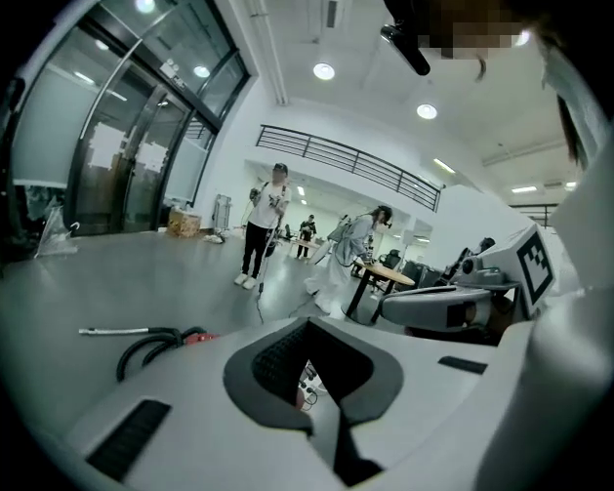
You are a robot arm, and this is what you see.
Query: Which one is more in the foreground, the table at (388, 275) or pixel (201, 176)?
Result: I'd say the table at (388, 275).
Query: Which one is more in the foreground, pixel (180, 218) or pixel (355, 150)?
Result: I'd say pixel (180, 218).
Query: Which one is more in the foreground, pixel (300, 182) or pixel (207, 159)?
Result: I'd say pixel (207, 159).
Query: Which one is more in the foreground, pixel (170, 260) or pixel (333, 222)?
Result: I'd say pixel (170, 260).
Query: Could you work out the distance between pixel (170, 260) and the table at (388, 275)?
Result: About 271 cm apart.
